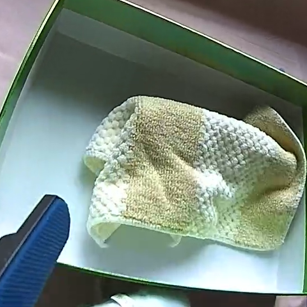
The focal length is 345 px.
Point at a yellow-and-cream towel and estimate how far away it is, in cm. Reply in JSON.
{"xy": [197, 172], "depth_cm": 27.0}
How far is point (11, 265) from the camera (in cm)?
7.3
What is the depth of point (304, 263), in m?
0.28
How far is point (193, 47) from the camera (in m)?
0.30
